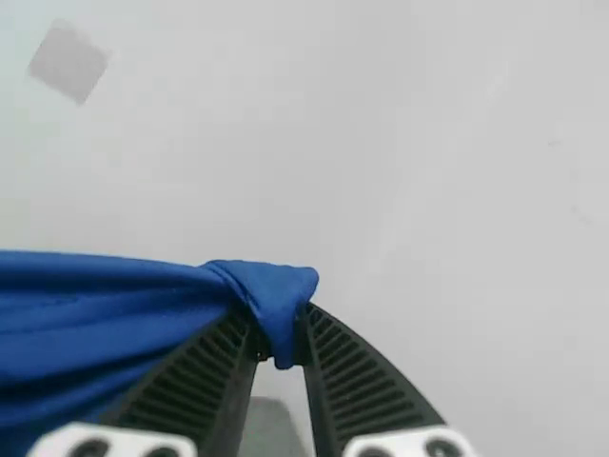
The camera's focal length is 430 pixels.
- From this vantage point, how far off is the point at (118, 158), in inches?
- approximately 20.4 inches
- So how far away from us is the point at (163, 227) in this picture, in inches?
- approximately 22.3 inches
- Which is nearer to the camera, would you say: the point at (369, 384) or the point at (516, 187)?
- the point at (369, 384)
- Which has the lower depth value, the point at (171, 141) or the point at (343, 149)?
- the point at (171, 141)
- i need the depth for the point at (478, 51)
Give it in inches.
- approximately 25.2 inches
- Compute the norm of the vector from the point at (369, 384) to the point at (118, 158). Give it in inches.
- approximately 20.0 inches
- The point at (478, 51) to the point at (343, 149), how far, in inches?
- approximately 9.8 inches
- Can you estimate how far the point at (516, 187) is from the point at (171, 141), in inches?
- approximately 18.0 inches
